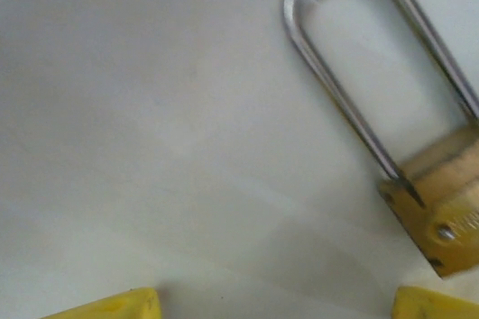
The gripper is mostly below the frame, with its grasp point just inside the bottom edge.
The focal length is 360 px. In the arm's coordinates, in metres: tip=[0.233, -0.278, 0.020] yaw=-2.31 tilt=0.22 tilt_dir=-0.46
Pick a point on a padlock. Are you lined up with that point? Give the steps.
Padlock: at (474, 195)
Where the gripper would land: (276, 300)
Error right in the image ≈ 0.043 m
Error up in the image ≈ 0.033 m
Image right, in the arm's axes = (cos(yaw), sin(yaw)) = (cos(-2.31), sin(-2.31)) = (-0.674, -0.739)
Image up, in the arm's axes = (-sin(yaw), cos(yaw)) = (0.739, -0.674)
Move = error right × image right + error up × image up = 0.043 × (-0.674, -0.739) + 0.033 × (0.739, -0.674) = (-0.005, -0.054) m
Goal = tip + move = (0.233, -0.278) + (-0.005, -0.054) = (0.228, -0.332) m
Length of the move = √((-0.005)² + (-0.054)²) = 0.054 m
Lined up (within 0.02 m)? 0.054 ≥ 0.02, so no
